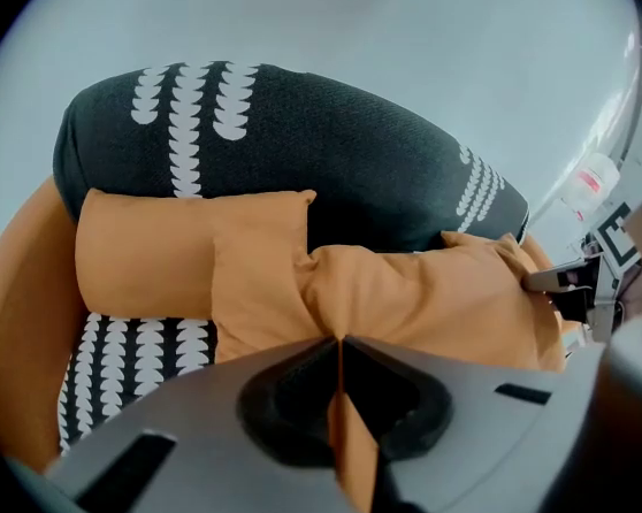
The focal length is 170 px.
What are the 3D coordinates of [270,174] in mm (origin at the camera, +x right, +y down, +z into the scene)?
(-71, -114, 227)

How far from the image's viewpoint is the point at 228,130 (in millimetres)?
182

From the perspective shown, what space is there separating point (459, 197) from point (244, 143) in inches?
17.80

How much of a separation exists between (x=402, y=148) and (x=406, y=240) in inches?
7.92

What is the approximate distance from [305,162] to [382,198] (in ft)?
0.48

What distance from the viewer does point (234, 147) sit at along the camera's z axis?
19.6 centimetres

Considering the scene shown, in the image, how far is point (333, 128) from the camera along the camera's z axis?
0.689ft

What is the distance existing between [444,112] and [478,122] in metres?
0.12

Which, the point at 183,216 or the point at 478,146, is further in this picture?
the point at 478,146

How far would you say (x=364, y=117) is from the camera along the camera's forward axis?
0.21 metres

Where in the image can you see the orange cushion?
[428,299]

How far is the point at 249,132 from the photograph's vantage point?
190mm

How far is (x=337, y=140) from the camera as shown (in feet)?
0.72

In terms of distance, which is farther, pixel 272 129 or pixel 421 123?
pixel 421 123

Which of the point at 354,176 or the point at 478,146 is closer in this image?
the point at 354,176

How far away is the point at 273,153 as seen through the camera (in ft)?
0.70

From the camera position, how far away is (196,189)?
21.2 cm

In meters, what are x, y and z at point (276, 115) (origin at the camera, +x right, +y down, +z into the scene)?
(-0.061, -0.181, 0.186)
